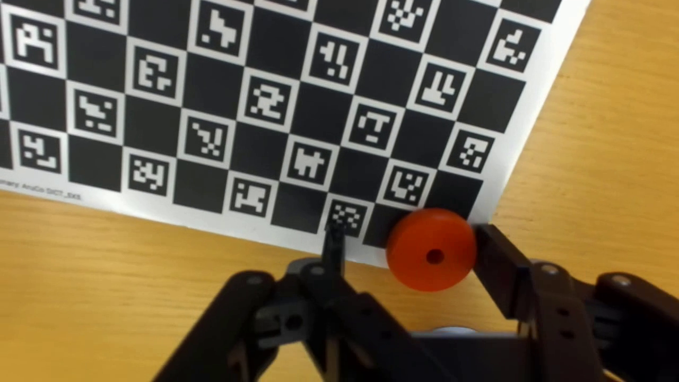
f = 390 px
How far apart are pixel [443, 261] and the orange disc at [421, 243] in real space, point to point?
13 mm.

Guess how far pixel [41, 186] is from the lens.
154 mm.

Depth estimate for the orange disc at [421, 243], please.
157 mm.

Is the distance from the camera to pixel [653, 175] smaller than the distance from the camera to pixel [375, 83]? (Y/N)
N.

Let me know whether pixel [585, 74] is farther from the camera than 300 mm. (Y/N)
N.

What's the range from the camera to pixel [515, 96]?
145 mm.

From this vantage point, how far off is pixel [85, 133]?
146 mm.

